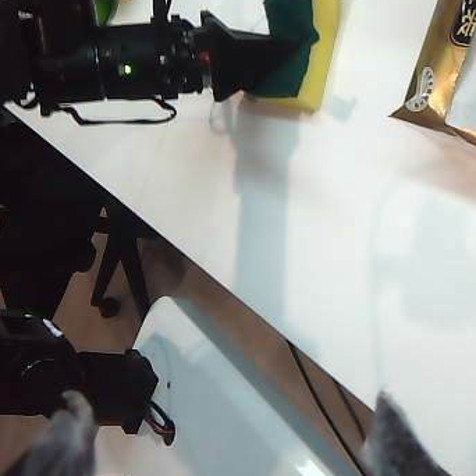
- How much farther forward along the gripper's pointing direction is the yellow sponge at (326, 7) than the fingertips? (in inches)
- About 17 in
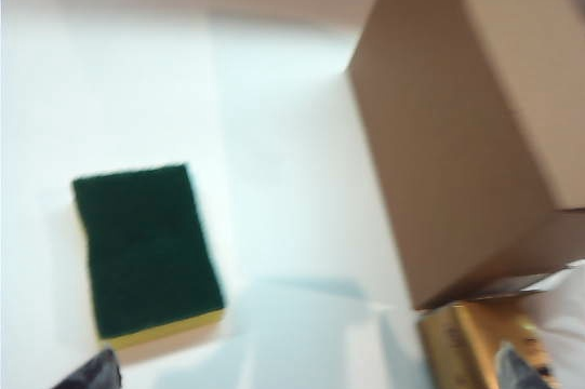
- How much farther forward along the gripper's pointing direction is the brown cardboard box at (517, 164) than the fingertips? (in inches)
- About 6 in
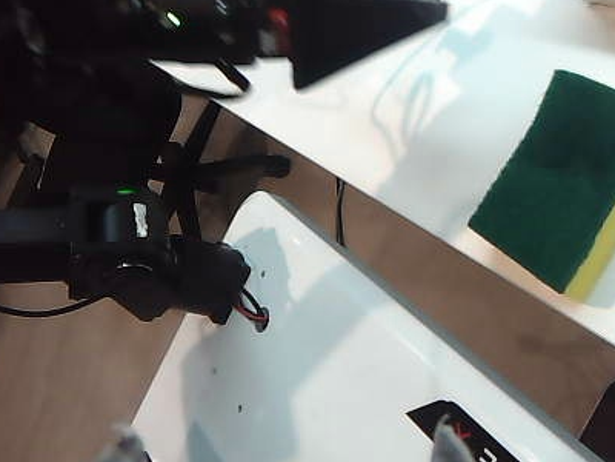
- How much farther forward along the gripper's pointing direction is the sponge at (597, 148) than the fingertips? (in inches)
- About 10 in
